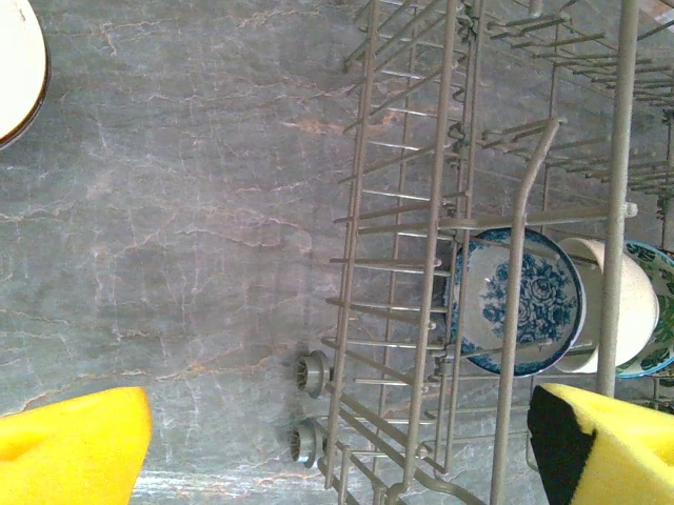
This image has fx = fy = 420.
[request] Direction check: does moving the blue-white bowl located at <553, 304> to the dish rack located at <392, 186> mean going left or right in the image? Answer in JSON.
[reply] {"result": "left"}
[request] The dish rack located at <392, 186> is the goal: which vertical direction on screen gets the blue-white bowl located at <553, 304> there? Answer in JSON.
[reply] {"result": "up"}
[request] If the gripper travels 20cm the way it's pointing, do its fingertips stop short of the point level with the dish rack located at <392, 186>? Answer in JSON.
[reply] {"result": true}
